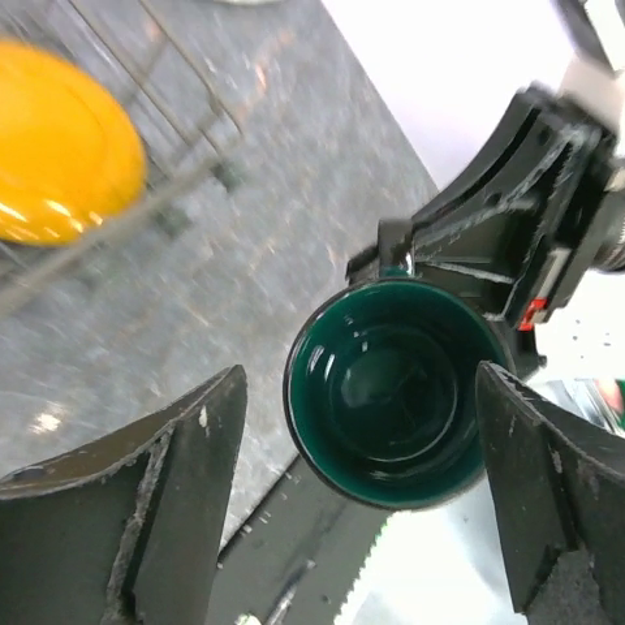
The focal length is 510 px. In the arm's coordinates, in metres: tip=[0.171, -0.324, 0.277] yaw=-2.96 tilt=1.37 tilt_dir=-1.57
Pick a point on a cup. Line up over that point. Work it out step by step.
Cup: pixel (383, 361)
Going straight down, the gripper lands at: (98, 467)
Gap right in the picture ≈ 0.058 m
Gap up in the picture ≈ 0.031 m
Picture right, in the arm's axes = (cos(yaw), sin(yaw)) = (cos(-2.96), sin(-2.96)) = (-0.984, -0.181)
Picture up, in the arm's axes = (-sin(yaw), cos(yaw)) = (0.181, -0.984)
Move = gap right × picture right + gap up × picture up = 0.058 × (-0.984, -0.181) + 0.031 × (0.181, -0.984) = (-0.051, -0.041) m
New position = tip + move = (0.171, -0.324) + (-0.051, -0.041) = (0.120, -0.365) m
Distance to move = √((-0.051)² + (-0.041)²) = 0.065 m
Already lined up (within 0.02 m)? 0.065 ≥ 0.02, so no
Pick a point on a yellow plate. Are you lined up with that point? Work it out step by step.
Yellow plate: pixel (42, 150)
Going straight down, the gripper lands at: (98, 467)
Gap right in the picture ≈ -0.084 m
Gap up in the picture ≈ 0.190 m
Picture right, in the arm's axes = (cos(yaw), sin(yaw)) = (cos(-2.96), sin(-2.96)) = (-0.984, -0.181)
Picture up, in the arm's axes = (-sin(yaw), cos(yaw)) = (0.181, -0.984)
Move = gap right × picture right + gap up × picture up = -0.084 × (-0.984, -0.181) + 0.190 × (0.181, -0.984) = (0.117, -0.172) m
New position = tip + move = (0.171, -0.324) + (0.117, -0.172) = (0.288, -0.496) m
Distance to move = √(0.117² + (-0.172)²) = 0.208 m
Lined up (within 0.02 m)? 0.208 ≥ 0.02, so no
